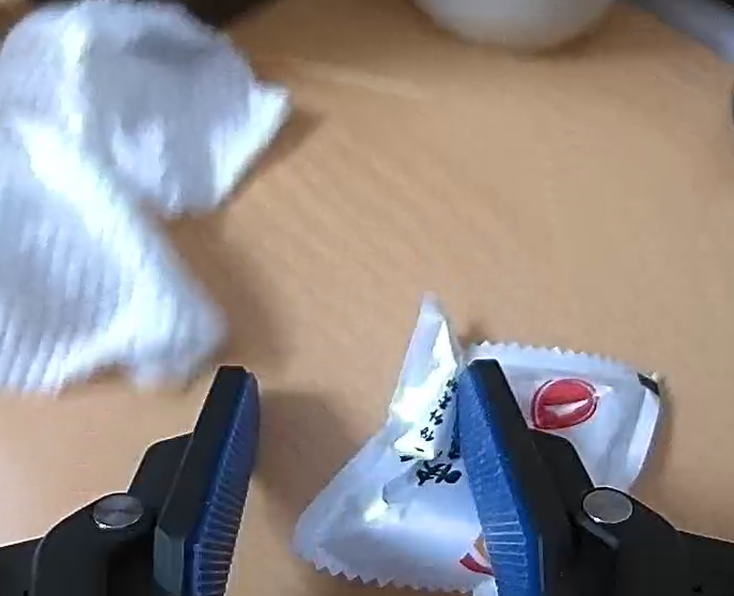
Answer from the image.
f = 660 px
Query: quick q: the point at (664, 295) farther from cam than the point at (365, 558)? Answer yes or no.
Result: yes
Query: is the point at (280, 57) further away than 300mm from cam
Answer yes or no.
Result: no
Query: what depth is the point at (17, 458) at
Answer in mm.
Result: 102mm
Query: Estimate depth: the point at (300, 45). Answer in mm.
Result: 154mm
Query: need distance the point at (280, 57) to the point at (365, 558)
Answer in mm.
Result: 115mm
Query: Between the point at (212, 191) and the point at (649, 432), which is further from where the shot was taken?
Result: the point at (212, 191)
